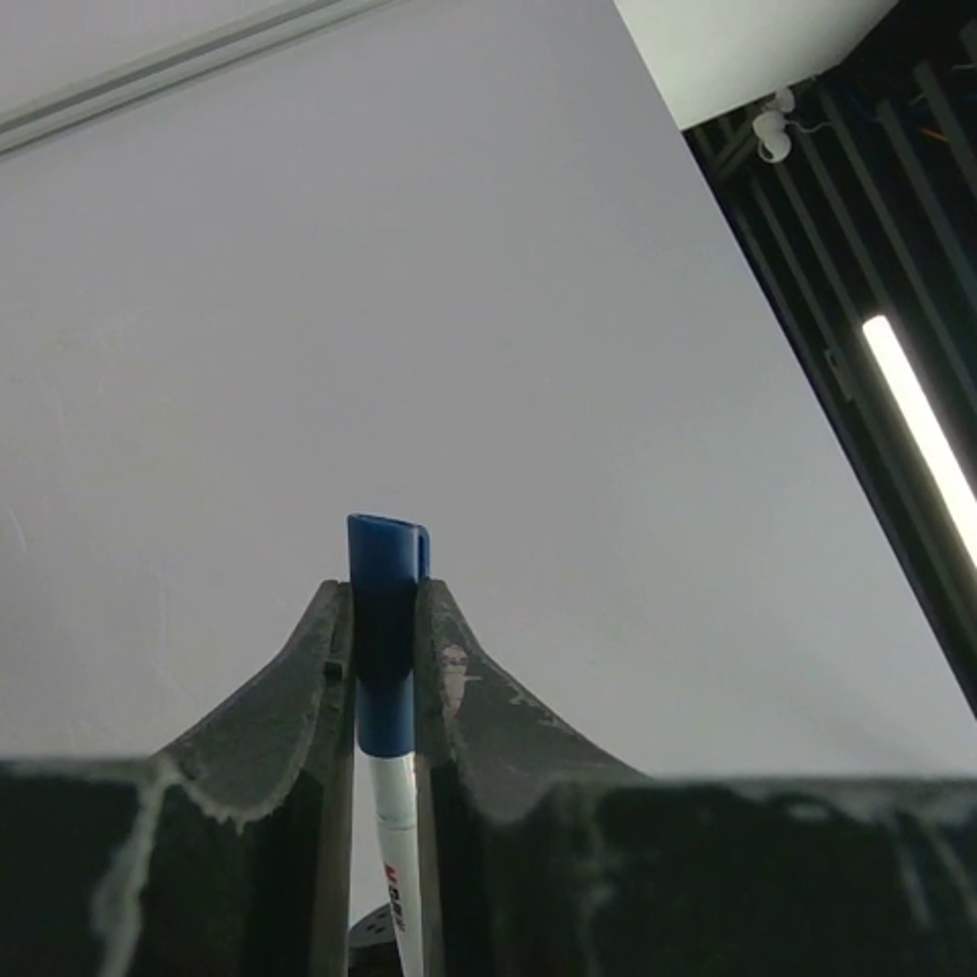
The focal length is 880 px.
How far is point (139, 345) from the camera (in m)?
0.85
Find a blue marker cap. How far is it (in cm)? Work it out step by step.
Position in the image: (385, 540)
Edge pixels: (388, 520), (388, 756)
Size in the image = 756 - 520 = 236 px
Actual size ≈ 3.7 cm
Distance = focal length · actual size / size in the image = 880 · 3.7 / 236 = 13.8 cm
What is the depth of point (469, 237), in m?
0.87
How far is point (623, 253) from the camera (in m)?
0.87
